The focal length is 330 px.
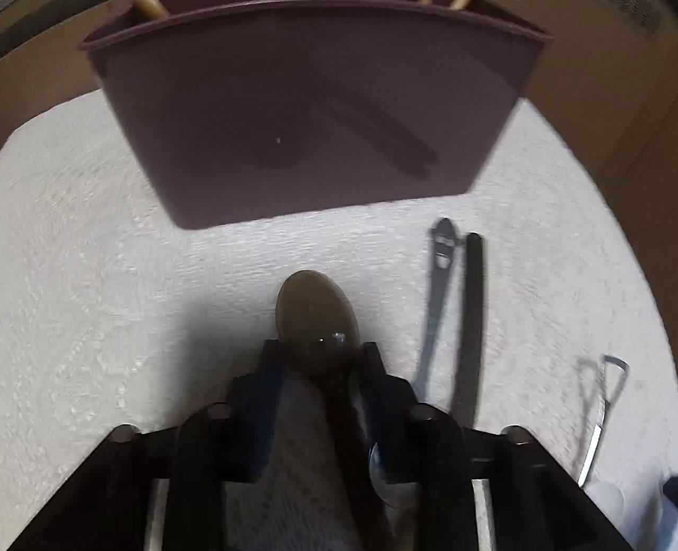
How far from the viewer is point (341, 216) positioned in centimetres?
16.2

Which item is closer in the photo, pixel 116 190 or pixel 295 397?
pixel 295 397

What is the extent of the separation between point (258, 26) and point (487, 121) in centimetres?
10.8

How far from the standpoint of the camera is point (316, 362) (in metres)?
0.120

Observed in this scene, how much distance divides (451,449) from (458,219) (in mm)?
130

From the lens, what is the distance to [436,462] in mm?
63

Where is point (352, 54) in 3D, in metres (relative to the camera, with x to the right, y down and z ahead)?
(0.006, -0.072, 0.088)

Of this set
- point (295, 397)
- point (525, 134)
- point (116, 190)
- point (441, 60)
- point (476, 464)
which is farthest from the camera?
point (525, 134)

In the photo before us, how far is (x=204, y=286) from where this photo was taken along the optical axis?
5.43 inches

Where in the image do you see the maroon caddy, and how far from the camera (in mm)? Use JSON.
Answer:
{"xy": [313, 113], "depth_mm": 109}

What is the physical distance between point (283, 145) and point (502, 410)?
14.6cm

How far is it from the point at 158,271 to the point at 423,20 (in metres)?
0.153

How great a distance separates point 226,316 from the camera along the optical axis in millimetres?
132

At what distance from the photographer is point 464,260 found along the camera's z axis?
0.510 ft

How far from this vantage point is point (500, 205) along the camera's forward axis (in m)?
0.177

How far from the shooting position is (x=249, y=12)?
67 millimetres

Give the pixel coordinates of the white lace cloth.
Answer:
(69, 276)

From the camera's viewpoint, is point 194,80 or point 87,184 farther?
point 87,184

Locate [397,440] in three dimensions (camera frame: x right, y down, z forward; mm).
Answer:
(16, 43, 76)
